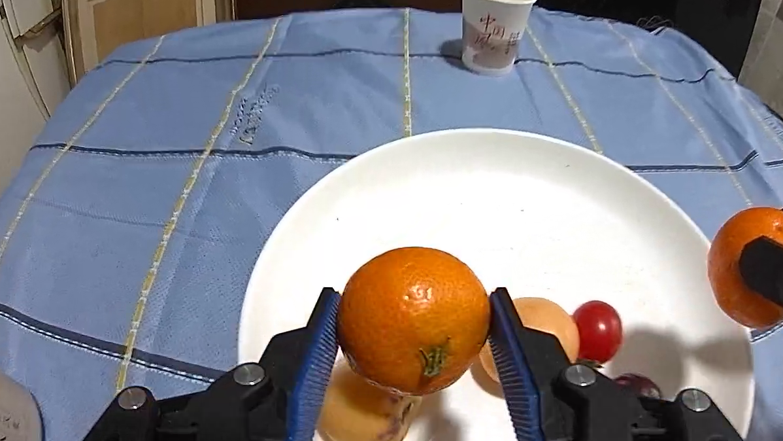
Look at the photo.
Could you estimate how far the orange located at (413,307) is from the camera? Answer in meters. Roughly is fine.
Roughly 0.10 m.

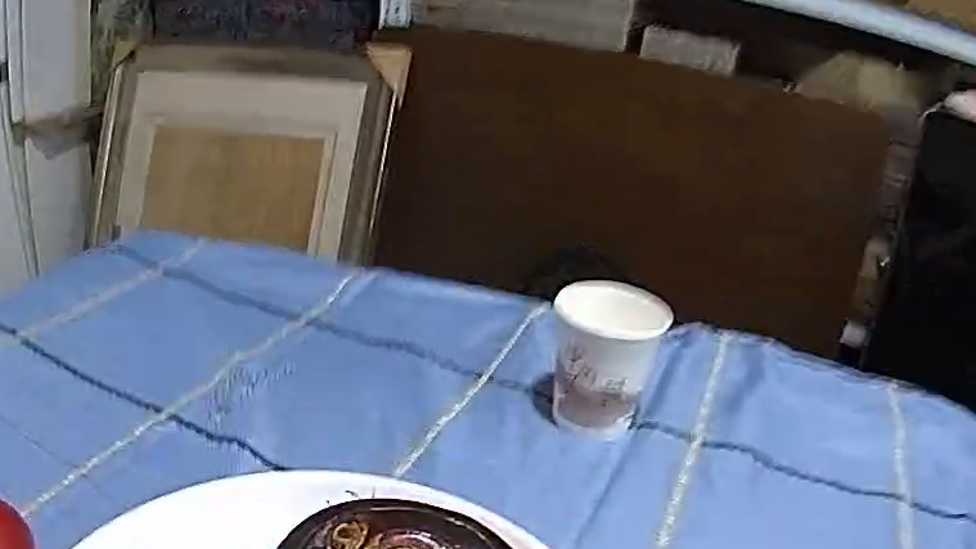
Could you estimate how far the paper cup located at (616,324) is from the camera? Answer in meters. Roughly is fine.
Roughly 0.48 m.

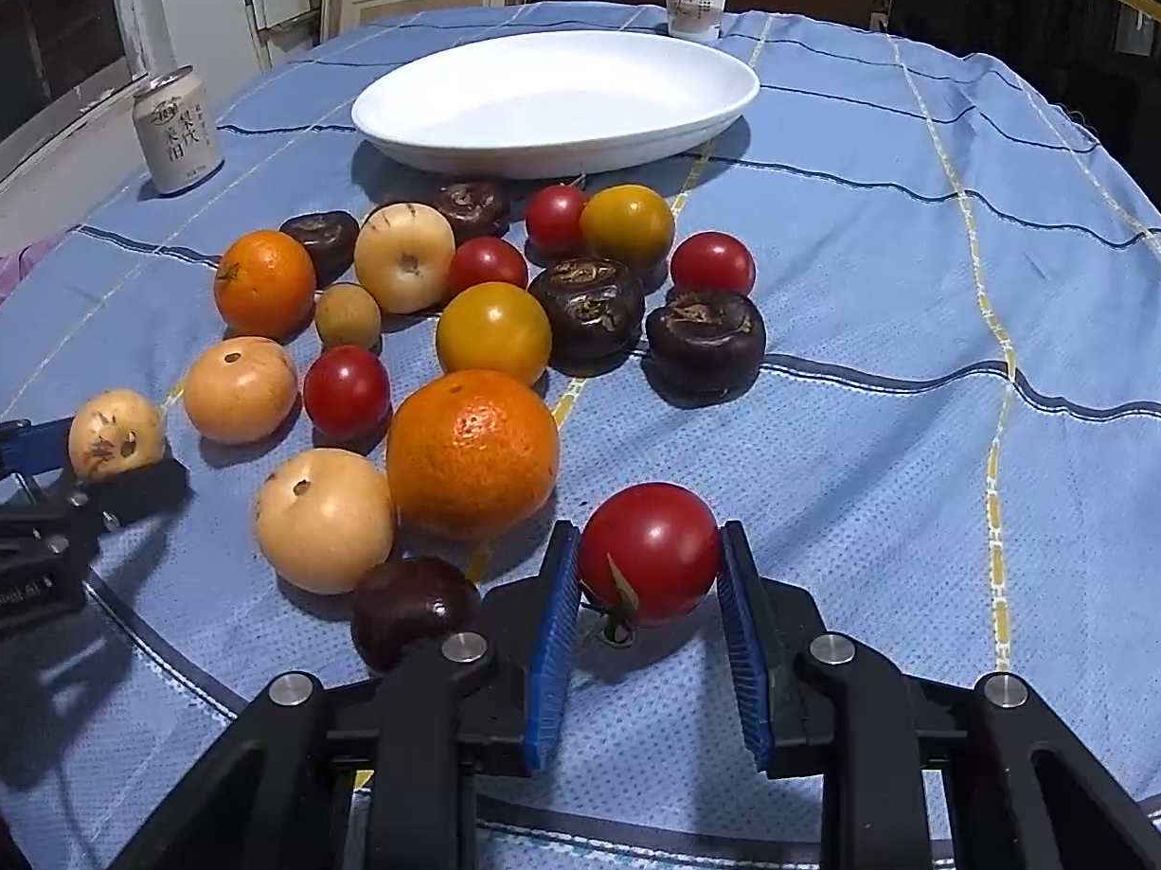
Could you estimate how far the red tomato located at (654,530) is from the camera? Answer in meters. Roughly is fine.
Roughly 0.11 m.

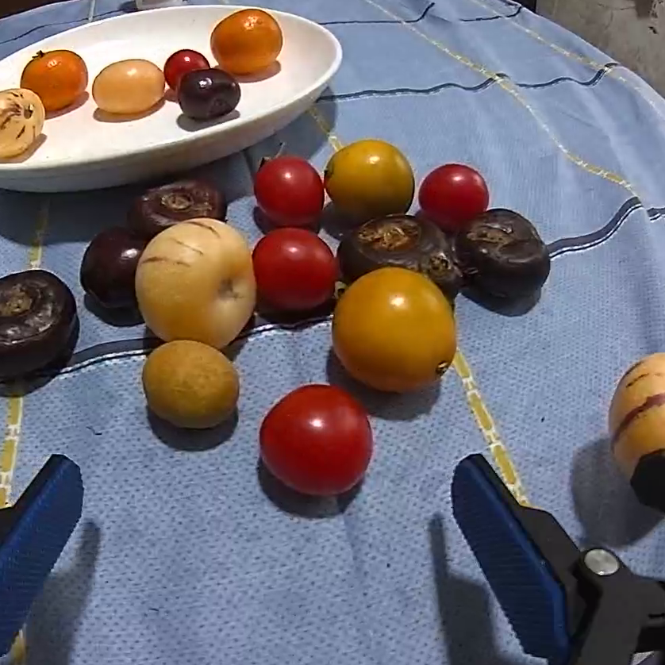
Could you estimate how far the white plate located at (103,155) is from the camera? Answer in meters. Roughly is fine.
Roughly 0.18 m.

